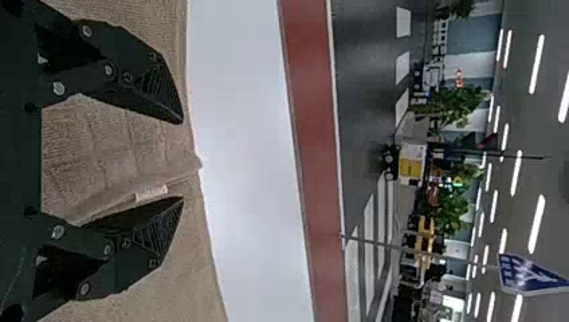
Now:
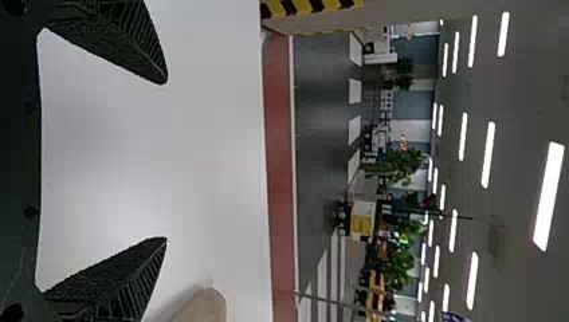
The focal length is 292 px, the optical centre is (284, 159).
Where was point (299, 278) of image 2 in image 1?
[345, 221]
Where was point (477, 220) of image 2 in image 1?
[547, 160]
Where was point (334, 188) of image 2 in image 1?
[380, 131]
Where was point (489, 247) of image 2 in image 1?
[559, 188]
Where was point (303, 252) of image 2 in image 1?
[349, 197]
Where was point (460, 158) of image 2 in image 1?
[531, 91]
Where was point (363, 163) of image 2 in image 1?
[412, 104]
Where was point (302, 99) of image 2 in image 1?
[342, 33]
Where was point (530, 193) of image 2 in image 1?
out of view
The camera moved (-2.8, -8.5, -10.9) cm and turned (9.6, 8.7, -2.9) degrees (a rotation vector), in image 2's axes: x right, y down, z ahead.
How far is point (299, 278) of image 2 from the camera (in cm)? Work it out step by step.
In image 1: (345, 221)
Lens distortion: small
Corrected for the turn = (345, 221) rotated by (-9.6, -8.7, 2.9) degrees = (297, 275)
Parallax in y = 275 − 278 = -3 px, too small to triangulate
Depth by eye ≈ 366.8 cm
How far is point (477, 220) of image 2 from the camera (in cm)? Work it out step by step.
In image 1: (547, 160)
Lens distortion: small
Corrected for the turn = (547, 160) rotated by (-9.6, -8.7, 2.9) degrees = (478, 218)
Parallax in y = 218 − 220 = -2 px, too small to triangulate
Depth by eye ≈ 600.0 cm
